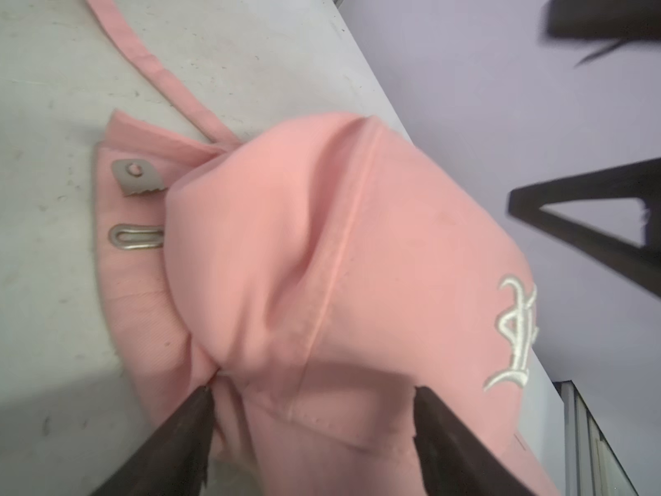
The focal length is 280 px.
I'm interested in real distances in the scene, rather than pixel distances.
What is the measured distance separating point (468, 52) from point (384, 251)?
0.471m

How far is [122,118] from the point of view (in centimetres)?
12.3

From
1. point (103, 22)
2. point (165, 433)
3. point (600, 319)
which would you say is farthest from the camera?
point (600, 319)

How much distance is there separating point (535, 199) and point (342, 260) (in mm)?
146

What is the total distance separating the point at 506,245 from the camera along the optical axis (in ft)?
0.425

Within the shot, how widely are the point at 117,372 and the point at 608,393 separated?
1.933 feet

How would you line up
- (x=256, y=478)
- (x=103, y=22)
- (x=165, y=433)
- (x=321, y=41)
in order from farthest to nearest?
(x=321, y=41) > (x=103, y=22) > (x=256, y=478) > (x=165, y=433)

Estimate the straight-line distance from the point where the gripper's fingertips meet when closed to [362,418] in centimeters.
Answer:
1.5

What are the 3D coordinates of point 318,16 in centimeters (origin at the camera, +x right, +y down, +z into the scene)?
(-1.8, -30.5, 38.6)

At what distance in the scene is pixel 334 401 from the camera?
91 mm

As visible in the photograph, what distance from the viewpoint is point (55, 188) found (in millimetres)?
104

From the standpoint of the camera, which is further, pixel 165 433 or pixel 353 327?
pixel 353 327

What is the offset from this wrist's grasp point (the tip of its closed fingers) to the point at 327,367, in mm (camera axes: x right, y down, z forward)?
(4, -13, -5)

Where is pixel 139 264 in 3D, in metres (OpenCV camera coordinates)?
(-0.080, 0.006, 0.113)

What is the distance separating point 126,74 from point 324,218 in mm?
145

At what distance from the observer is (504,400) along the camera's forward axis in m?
0.112

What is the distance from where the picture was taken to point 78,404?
3.39 inches

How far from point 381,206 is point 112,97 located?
14.6 cm

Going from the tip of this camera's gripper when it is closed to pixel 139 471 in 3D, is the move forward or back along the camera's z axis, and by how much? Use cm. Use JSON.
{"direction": "back", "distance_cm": 3.6}

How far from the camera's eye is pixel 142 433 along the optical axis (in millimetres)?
94

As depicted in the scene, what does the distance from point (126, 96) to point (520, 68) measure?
1.566 feet

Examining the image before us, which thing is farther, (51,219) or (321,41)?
(321,41)

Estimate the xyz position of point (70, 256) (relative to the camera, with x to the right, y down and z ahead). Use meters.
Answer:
(-0.097, 0.003, 0.099)

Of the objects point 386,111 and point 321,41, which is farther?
point 386,111

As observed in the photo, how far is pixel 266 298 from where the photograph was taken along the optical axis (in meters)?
0.095

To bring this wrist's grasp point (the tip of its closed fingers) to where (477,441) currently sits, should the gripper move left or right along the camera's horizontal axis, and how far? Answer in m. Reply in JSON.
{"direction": "right", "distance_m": 0.041}

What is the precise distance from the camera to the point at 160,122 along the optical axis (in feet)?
0.485
